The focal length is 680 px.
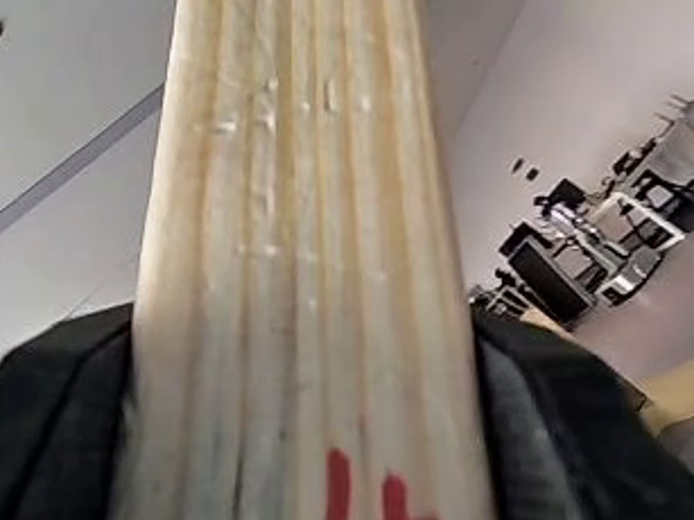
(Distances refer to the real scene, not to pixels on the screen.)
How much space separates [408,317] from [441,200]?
0.020m

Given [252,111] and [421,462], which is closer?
[421,462]

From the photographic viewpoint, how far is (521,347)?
0.075 metres

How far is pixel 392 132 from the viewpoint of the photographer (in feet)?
0.324

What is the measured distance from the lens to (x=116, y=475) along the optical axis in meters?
0.071

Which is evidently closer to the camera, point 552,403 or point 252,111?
point 552,403

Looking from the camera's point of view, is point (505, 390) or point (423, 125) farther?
point (423, 125)

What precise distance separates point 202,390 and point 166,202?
27 mm

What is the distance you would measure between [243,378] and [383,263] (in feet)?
0.076

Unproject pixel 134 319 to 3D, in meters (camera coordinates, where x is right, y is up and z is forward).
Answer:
(-0.026, -0.007, 0.080)

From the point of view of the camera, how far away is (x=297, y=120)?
0.098 metres

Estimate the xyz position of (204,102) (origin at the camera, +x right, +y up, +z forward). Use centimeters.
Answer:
(-2.0, 2.2, 9.8)

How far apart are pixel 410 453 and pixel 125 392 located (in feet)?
0.108

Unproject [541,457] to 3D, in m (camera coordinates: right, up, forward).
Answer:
(0.018, -0.018, 0.064)

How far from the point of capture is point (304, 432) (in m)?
0.074

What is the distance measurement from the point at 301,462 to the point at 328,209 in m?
0.034

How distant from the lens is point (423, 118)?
0.101m

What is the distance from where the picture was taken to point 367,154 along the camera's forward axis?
96 millimetres

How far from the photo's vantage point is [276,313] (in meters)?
0.082

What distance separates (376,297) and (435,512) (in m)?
0.026

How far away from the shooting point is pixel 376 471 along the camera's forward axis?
7.2 centimetres
